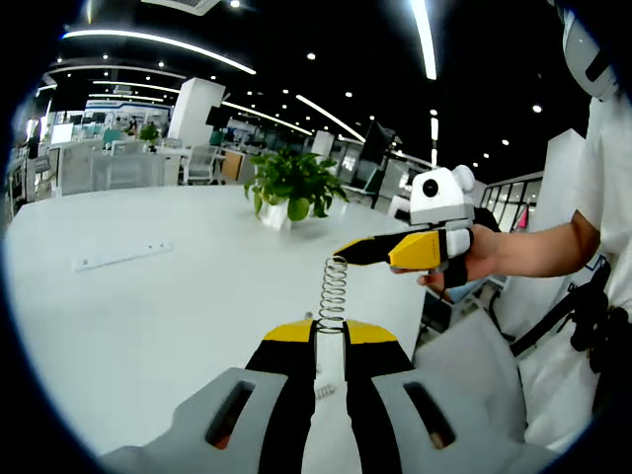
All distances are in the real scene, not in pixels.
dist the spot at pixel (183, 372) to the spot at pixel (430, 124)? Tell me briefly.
Around 510.5 cm, point to point.
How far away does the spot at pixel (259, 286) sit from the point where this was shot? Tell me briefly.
The spot at pixel (259, 286) sits about 42.5 cm away.
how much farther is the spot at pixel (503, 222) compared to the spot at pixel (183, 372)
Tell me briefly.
Depth difference is 356.0 cm.
